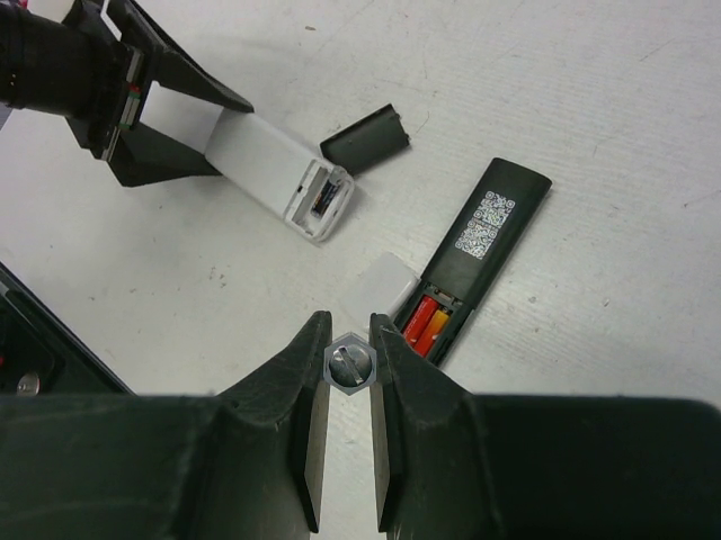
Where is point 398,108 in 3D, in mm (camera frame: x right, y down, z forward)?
(30, -119, 330)

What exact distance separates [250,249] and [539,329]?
0.713 feet

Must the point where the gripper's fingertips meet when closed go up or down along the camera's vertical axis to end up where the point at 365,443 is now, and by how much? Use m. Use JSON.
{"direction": "down", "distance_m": 0.090}

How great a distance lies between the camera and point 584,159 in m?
0.267

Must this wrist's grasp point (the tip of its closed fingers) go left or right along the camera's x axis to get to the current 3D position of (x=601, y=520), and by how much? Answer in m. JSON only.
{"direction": "right", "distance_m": 0.019}

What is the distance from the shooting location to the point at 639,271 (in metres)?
0.240

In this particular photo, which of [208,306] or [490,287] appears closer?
[490,287]

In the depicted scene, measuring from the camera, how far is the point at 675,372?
22.2 centimetres

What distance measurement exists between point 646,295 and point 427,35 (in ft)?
0.788

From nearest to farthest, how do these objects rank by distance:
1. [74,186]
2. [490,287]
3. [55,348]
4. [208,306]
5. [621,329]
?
1. [621,329]
2. [490,287]
3. [208,306]
4. [55,348]
5. [74,186]

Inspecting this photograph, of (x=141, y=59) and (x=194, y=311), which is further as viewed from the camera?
(x=194, y=311)

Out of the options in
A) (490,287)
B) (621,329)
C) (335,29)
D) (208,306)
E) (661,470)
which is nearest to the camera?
(661,470)

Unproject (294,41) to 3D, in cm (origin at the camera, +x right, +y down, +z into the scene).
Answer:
(-5.7, -20.3, 39.2)

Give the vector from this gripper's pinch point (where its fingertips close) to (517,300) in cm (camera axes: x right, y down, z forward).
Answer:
(9.7, 0.0, 11.1)

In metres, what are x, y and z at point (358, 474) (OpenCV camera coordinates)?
(0.000, 0.126, 0.271)

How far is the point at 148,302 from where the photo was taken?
380 mm

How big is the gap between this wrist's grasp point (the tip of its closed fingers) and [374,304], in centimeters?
14.3

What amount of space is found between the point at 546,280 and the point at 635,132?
0.338 ft

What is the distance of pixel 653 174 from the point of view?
249 mm

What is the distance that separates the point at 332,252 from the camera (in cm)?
32.0

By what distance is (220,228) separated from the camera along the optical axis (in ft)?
1.208

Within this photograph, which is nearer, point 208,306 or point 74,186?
point 208,306

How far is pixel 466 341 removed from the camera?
0.266 m

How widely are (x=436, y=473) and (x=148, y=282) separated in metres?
0.390

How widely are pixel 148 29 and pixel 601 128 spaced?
290 mm

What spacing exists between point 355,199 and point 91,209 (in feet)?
0.964

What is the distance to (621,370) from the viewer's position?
23.1 cm
